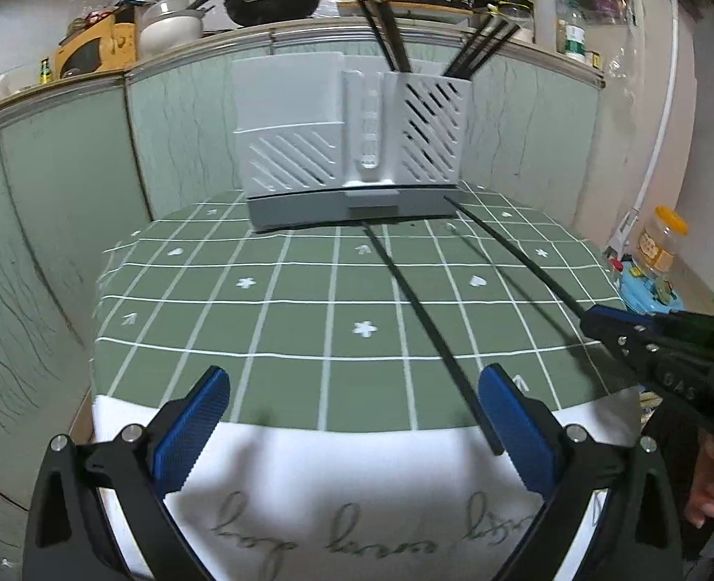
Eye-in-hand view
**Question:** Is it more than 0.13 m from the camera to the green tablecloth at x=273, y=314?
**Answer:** Yes.

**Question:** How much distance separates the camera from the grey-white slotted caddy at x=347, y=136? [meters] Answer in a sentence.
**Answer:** The grey-white slotted caddy at x=347, y=136 has a depth from the camera of 0.270 m.

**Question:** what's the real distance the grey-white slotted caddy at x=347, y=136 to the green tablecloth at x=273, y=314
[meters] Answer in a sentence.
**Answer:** A straight line from the grey-white slotted caddy at x=347, y=136 to the green tablecloth at x=273, y=314 would be 0.184 m long.

